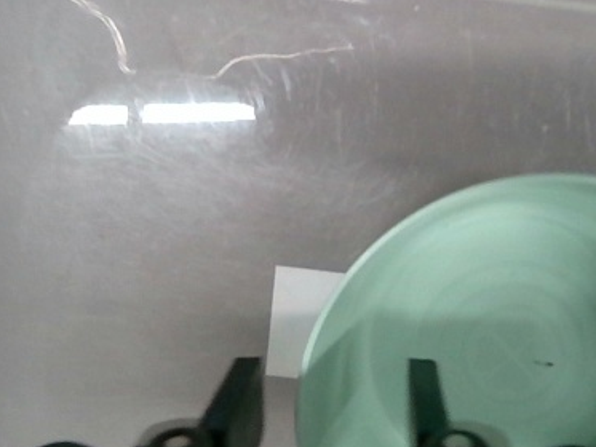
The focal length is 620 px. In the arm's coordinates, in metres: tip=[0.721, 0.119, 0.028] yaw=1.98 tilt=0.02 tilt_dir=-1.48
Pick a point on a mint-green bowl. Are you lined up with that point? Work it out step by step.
Mint-green bowl: at (587, 313)
Going straight down, the gripper lands at: (333, 411)
Gap right in the picture: about 0.077 m
Gap up in the picture: about 0.019 m
Picture right, in the arm's axes = (cos(yaw), sin(yaw)) = (cos(1.98), sin(1.98)) = (-0.398, 0.917)
Picture up, in the arm's axes = (-sin(yaw), cos(yaw)) = (-0.917, -0.398)
Move = gap right * picture right + gap up * picture up = 0.077 * (-0.398, 0.917) + 0.019 * (-0.917, -0.398) = (-0.048, 0.063) m
Goal = tip + move = (0.721, 0.119) + (-0.048, 0.063) = (0.673, 0.182) m
Distance to move = sqrt((-0.048)^2 + 0.063^2) = 0.079 m
Lined up (within 0.02 m)? 0.079 >= 0.02, so no
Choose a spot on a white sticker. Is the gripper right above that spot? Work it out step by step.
White sticker: at (304, 289)
Going straight down, the gripper lands at: (333, 411)
Gap right in the picture: about -0.010 m
Gap up in the picture: about 0.027 m
Picture right, in the arm's axes = (cos(yaw), sin(yaw)) = (cos(1.98), sin(1.98)) = (-0.398, 0.917)
Picture up, in the arm's axes = (-sin(yaw), cos(yaw)) = (-0.917, -0.398)
Move = gap right * picture right + gap up * picture up = -0.010 * (-0.398, 0.917) + 0.027 * (-0.917, -0.398) = (-0.021, -0.020) m
Goal = tip + move = (0.721, 0.119) + (-0.021, -0.020) = (0.700, 0.099) m
Distance to move = sqrt((-0.021)^2 + (-0.020)^2) = 0.029 m
Lined up (within 0.02 m)? 0.029 >= 0.02, so no
